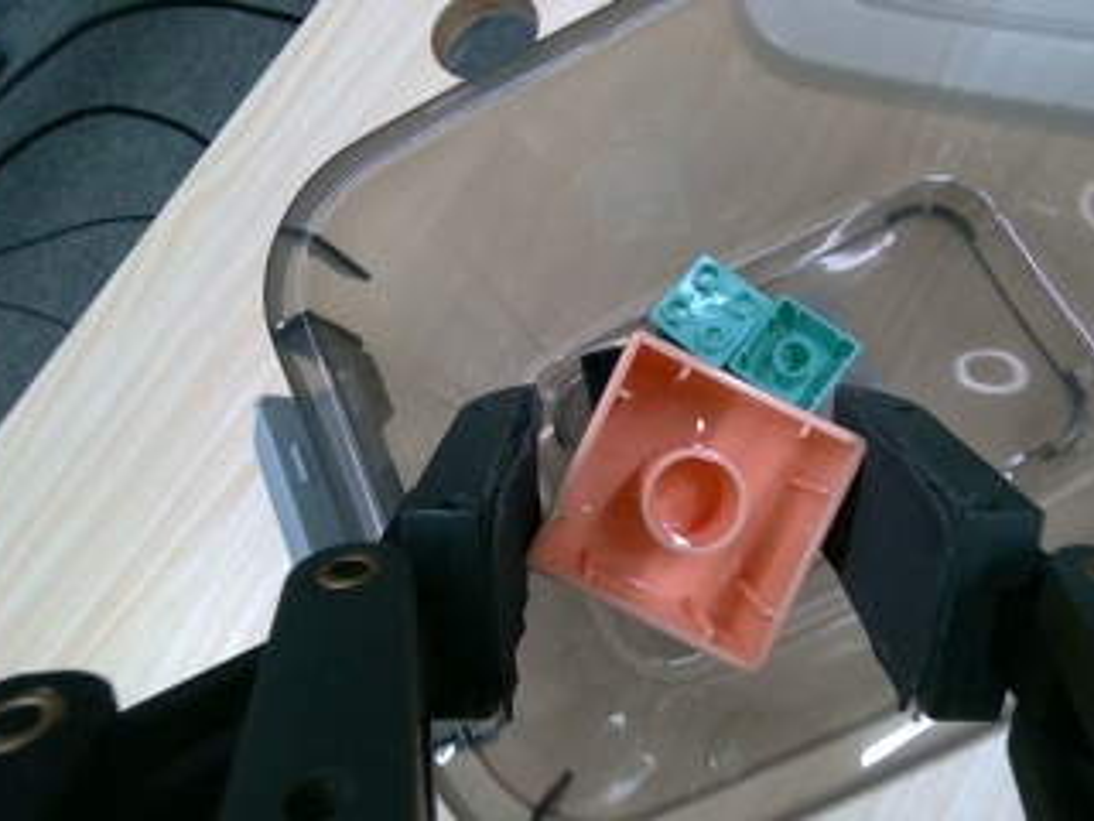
(1) How wide is the salmon plastic brick at (705, 487), for grasping purposes? No need to be exact.
Solution: Approximately 0.03 m.
(2) What's the camera depth reading for the salmon plastic brick at (705, 487)? No need to be exact.
Solution: Approximately 0.10 m.
